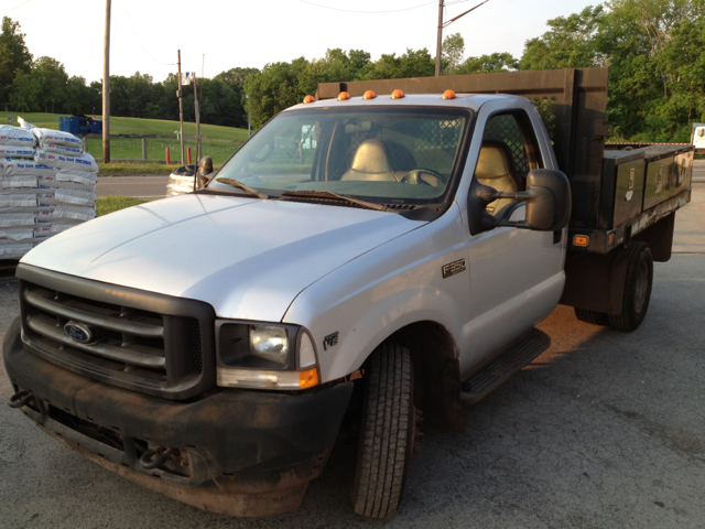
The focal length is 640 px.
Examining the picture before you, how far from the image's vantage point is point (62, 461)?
135 inches

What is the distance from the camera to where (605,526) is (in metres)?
2.95

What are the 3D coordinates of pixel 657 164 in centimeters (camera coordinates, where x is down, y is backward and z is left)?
(-89, -570, -271)

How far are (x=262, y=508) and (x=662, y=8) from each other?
76.6 metres

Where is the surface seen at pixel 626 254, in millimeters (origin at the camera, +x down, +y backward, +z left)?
(-89, -5449, -2327)

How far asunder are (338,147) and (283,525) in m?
2.20

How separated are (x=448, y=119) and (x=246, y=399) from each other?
2126 mm

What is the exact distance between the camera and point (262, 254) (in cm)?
270

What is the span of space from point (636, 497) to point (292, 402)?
6.37 feet

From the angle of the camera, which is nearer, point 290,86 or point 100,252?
point 100,252

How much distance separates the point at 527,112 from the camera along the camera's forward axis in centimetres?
416

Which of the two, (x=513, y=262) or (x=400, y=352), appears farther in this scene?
(x=513, y=262)

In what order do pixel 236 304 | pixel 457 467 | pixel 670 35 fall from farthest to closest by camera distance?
pixel 670 35, pixel 457 467, pixel 236 304

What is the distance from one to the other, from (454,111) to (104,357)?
7.66 ft

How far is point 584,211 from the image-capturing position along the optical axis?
4746mm

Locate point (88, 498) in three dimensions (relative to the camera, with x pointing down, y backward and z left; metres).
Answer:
(1.12, -3.08, 1.27)

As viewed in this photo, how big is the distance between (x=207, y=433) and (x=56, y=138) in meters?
6.02

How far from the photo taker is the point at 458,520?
2.97 metres

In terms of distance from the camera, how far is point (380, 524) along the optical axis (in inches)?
116

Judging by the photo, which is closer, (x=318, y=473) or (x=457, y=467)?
(x=318, y=473)

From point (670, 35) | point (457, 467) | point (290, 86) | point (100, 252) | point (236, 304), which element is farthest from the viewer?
point (290, 86)

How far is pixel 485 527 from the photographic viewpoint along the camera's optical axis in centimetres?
292

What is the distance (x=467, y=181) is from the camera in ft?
11.3
